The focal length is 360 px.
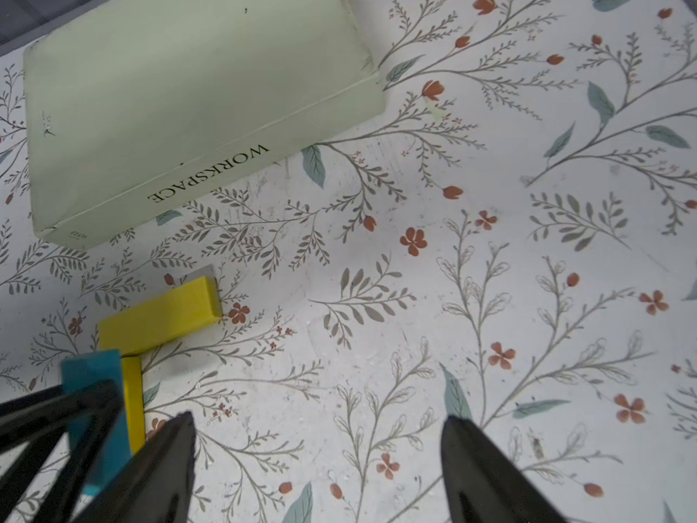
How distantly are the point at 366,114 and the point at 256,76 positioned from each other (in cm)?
8.2

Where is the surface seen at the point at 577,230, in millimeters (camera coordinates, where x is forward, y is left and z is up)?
(228, -135, 19)

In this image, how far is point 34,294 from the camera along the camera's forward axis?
0.29 m

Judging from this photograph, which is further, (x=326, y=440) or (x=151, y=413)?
(x=151, y=413)

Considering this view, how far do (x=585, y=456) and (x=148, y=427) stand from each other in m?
0.26

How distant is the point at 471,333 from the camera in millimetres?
227

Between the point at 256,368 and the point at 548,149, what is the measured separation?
232 millimetres

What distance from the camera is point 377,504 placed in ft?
0.71

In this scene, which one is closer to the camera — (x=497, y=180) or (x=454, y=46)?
(x=497, y=180)

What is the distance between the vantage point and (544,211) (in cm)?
23.3

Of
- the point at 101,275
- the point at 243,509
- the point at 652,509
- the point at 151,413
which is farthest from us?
the point at 101,275

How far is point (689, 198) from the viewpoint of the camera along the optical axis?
0.725 ft

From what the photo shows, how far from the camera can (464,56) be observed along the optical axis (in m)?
0.26

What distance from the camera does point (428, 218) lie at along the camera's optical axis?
244 millimetres

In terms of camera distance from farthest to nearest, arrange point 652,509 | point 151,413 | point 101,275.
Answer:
point 101,275 > point 151,413 > point 652,509

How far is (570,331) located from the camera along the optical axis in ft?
0.72

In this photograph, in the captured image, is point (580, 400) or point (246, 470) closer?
point (580, 400)

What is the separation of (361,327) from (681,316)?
0.17 m

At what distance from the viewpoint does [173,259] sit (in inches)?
10.71

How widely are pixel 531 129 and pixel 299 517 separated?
26.7 cm

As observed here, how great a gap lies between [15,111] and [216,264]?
29.0 cm

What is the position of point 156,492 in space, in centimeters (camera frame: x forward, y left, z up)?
(7.2, 3.8, -4.2)

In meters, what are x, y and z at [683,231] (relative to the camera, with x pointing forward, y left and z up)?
(0.218, -0.186, 0.017)
